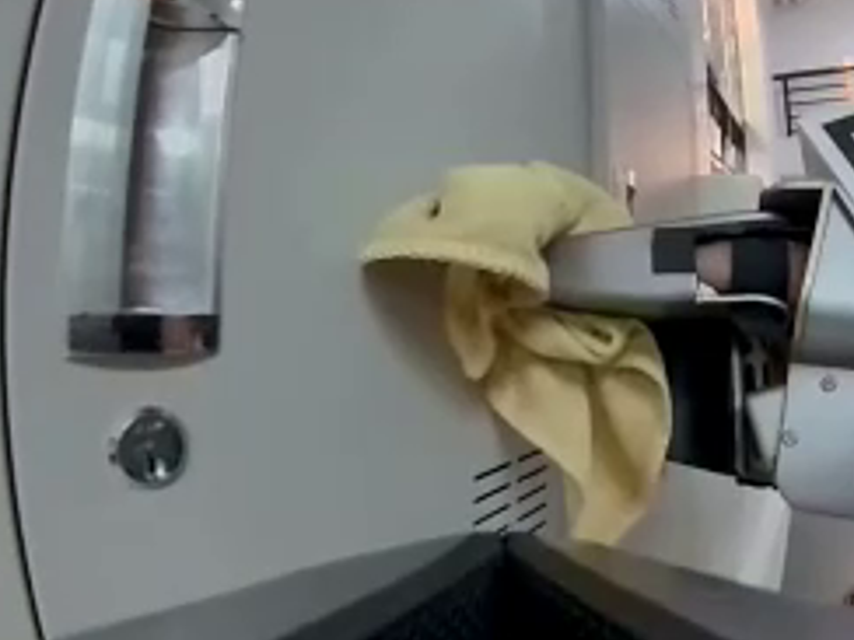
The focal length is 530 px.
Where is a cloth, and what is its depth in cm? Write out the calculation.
Location: (575, 382)
Endpoints: (446, 175), (664, 457)
Size in the image = √((664 - 446)² + (457 - 175)²) = 356 px
True size ≈ 14.8 cm
Distance = focal length · true size / size in the image = 530 · 14.8 / 356 = 22.0 cm
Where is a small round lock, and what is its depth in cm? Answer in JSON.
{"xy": [148, 452], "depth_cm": 12.2}
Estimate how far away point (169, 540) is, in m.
0.125
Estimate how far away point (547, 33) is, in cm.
29.5
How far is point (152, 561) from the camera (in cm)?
12.0
